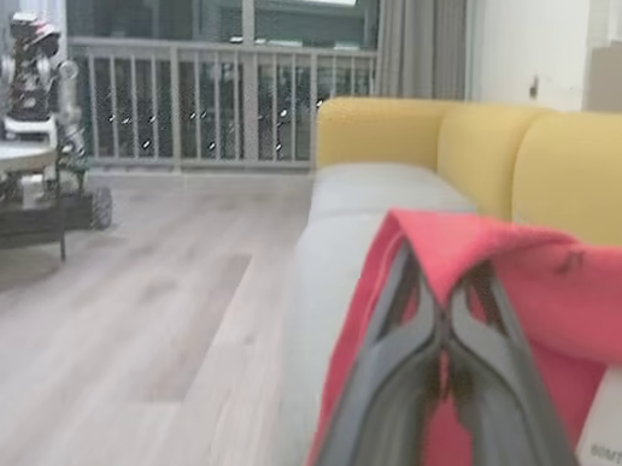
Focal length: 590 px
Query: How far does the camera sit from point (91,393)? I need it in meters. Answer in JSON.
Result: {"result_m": 1.52}
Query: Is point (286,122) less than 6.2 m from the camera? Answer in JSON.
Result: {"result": true}
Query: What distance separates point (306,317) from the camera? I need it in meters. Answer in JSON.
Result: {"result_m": 1.04}
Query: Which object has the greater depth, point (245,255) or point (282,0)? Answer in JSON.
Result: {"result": "point (282,0)"}
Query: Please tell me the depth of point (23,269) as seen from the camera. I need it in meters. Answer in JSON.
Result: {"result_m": 2.52}
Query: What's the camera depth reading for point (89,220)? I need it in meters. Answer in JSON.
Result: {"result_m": 3.11}
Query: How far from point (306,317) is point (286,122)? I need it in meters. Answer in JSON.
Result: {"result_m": 3.32}
